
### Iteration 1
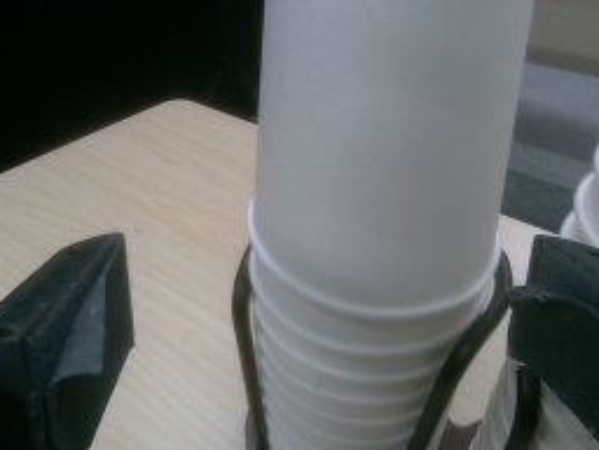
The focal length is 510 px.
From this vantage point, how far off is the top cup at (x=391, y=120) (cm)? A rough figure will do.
13 centimeters.

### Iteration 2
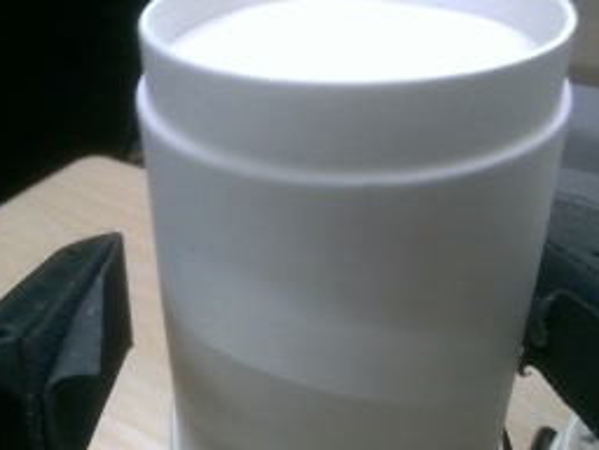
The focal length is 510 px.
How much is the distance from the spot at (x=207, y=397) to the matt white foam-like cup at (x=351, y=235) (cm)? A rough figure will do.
5 centimeters.
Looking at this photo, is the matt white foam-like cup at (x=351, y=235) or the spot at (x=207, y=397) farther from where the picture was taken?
The spot at (x=207, y=397).
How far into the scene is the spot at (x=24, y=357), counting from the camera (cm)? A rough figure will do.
6 centimeters.
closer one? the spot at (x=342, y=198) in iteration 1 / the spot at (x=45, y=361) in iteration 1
The spot at (x=45, y=361) in iteration 1.
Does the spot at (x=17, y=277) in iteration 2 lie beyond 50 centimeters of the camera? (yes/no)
No.

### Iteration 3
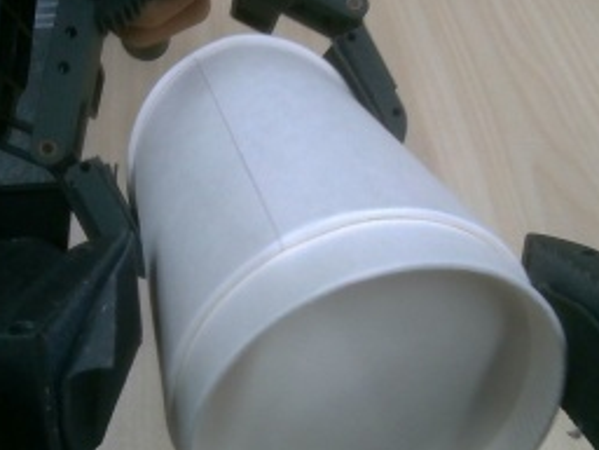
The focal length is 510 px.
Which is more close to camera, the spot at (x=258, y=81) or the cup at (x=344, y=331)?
The cup at (x=344, y=331).

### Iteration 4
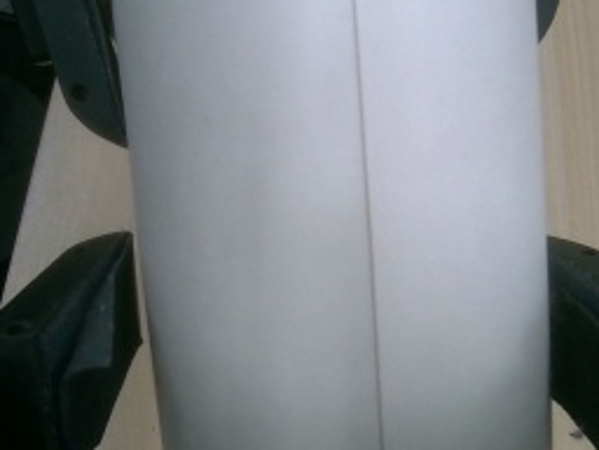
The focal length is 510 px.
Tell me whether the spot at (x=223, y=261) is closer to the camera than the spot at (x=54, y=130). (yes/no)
Yes.
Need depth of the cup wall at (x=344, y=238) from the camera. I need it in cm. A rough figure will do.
6 centimeters.

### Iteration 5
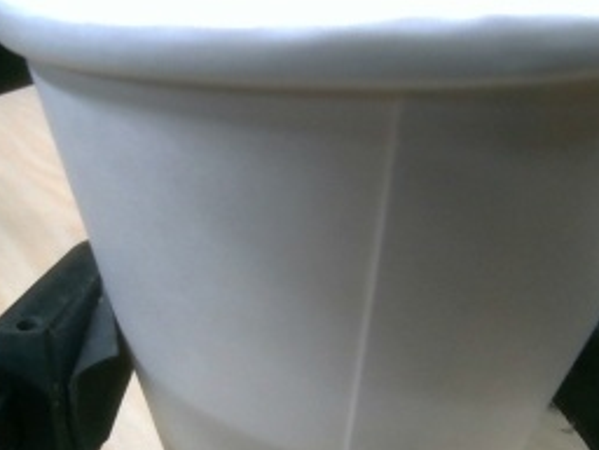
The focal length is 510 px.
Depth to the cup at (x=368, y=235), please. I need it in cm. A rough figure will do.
4 centimeters.
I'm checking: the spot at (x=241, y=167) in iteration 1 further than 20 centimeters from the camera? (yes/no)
Yes.
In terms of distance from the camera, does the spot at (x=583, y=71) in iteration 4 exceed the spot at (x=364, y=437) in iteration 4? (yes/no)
Yes.
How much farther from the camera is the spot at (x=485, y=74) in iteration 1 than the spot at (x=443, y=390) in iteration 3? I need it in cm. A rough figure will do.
5 centimeters.
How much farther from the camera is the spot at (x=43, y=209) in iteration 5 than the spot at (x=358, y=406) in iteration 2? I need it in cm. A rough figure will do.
23 centimeters.
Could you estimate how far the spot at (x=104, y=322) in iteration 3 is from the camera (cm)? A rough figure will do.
7 centimeters.
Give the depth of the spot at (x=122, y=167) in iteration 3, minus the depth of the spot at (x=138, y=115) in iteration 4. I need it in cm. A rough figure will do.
20 centimeters.
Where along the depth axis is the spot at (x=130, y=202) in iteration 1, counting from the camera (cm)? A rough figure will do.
45 centimeters.
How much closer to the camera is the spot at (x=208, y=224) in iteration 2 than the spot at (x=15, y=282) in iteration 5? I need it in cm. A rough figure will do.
19 centimeters.
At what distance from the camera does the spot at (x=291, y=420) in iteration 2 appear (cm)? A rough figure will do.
9 centimeters.
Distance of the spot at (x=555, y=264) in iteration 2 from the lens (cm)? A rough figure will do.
9 centimeters.
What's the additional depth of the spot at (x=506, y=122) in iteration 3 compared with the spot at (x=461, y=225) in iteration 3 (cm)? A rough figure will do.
22 centimeters.
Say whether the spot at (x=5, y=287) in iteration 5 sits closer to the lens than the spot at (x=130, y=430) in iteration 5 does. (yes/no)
No.
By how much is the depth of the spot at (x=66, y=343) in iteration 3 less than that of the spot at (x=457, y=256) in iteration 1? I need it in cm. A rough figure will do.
9 centimeters.
